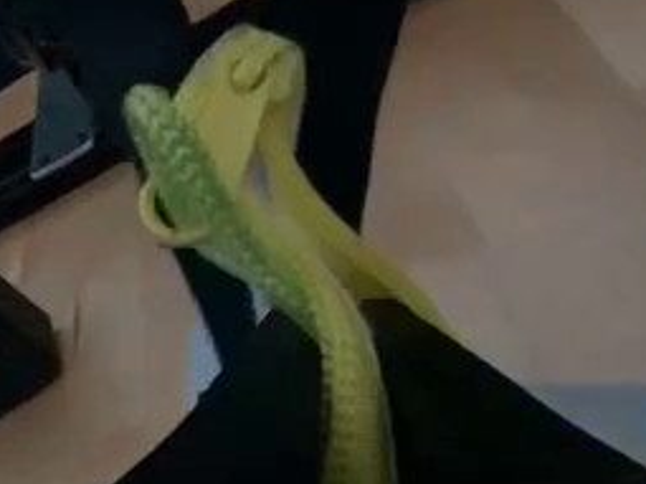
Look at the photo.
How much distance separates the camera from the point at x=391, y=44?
About 140 mm.

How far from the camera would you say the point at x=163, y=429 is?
About 376 mm.

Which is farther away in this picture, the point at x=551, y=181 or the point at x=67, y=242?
The point at x=67, y=242.

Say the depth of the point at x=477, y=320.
About 337 mm.

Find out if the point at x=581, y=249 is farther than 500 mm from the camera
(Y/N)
N.

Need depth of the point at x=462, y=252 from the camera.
About 361 mm.

